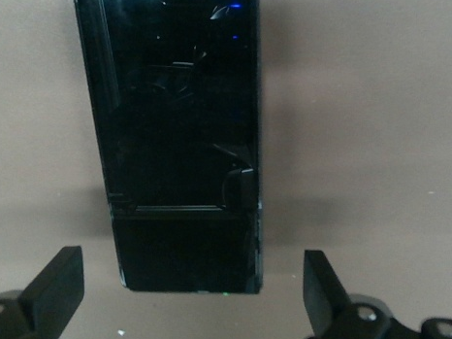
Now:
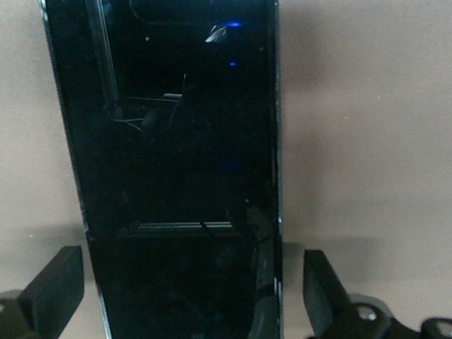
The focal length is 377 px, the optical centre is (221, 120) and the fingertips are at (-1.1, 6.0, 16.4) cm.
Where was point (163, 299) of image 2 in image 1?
[169, 251]
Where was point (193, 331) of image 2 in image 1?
[192, 272]
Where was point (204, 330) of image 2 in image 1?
[200, 271]
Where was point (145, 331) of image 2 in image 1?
[155, 273]
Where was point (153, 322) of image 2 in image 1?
[160, 268]
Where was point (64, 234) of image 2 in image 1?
[88, 194]
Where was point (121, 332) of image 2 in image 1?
[135, 274]
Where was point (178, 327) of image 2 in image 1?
[181, 269]
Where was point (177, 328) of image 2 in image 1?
[179, 270]
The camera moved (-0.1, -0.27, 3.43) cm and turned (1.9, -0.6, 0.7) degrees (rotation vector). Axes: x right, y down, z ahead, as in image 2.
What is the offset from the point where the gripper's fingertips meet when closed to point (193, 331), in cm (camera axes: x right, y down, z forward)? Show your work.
In image 1: (192, 272)
Lens distortion: small
Corrected for the turn = (192, 272) rotated by (-1.9, 0.6, -0.7) degrees = (198, 287)
Parallax in y = 287 − 331 = -44 px
Pixels from centre = 287 − 120 = 167 px
Depth = (focal length × move down − pixels from centre × move ahead) / parallax = (377 × (-0.27) − 167 × 3.43) / (-44) = (-101.79 − 572.81) / (-44) = -674.6 / (-44) = 15.3 cm
Right of the camera = (x − centre x) × depth / focal length = (193 − 221) × 15.3 / 377 = -1.1 cm
Down from the camera = (y − centre y) × depth / focal length = (331 − 120) × 15.3 / 377 = 8.6 cm
From the fingertips = (right, down, depth) − fingertips = (-1.1, 8.6, 15.3) − (-1.1, 6.0, 16.4) = (0.0, 2.6, -1.1) cm
Would the fingertips close on that exact spot? no
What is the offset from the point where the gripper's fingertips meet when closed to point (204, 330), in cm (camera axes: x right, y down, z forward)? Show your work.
In image 1: (200, 271)
Lens distortion: small
Corrected for the turn = (200, 271) rotated by (-1.9, 0.6, -0.7) degrees = (206, 286)
Parallax in y = 286 − 330 = -44 px
Pixels from centre = 286 − 120 = 166 px
Depth = (focal length × move down − pixels from centre × move ahead) / parallax = (377 × (-0.27) − 166 × 3.43) / (-44) = (-101.79 − 569.38) / (-44) = -671.17 / (-44) = 15.3 cm
Right of the camera = (x − centre x) × depth / focal length = (204 − 221) × 15.3 / 377 = -0.7 cm
Down from the camera = (y − centre y) × depth / focal length = (330 − 120) × 15.3 / 377 = 8.5 cm
From the fingertips = (right, down, depth) − fingertips = (-0.7, 8.5, 15.3) − (-1.1, 6.0, 16.4) = (0.4, 2.5, -1.1) cm
Would the fingertips close on that exact spot? no
